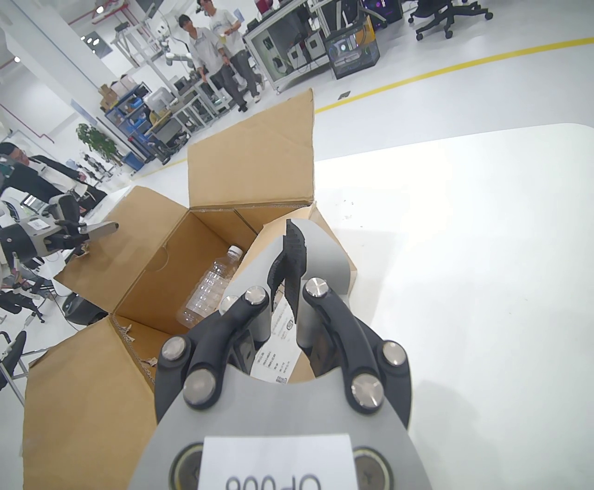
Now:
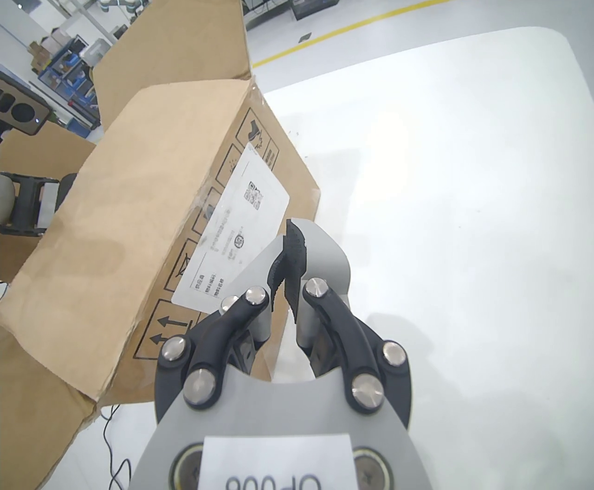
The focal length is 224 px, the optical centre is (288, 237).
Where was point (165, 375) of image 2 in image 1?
on the gripper
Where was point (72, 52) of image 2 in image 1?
[136, 96]
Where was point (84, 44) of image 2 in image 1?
[148, 91]
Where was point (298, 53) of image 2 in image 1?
[338, 110]
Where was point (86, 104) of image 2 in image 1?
[143, 141]
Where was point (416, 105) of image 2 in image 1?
[460, 192]
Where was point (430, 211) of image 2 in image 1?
[476, 293]
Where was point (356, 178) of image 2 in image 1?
[407, 253]
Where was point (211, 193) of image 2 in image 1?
hidden
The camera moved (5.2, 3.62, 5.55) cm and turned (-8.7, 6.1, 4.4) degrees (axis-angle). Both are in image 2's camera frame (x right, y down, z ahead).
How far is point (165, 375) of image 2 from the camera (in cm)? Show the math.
Same point in image 1: it moves with the camera, so can't triangulate
Estimated depth ≈ 6.0 cm
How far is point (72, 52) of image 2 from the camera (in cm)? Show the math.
Same point in image 1: (136, 96)
Lens distortion: too large to triangulate
Estimated depth ≈ 347.0 cm
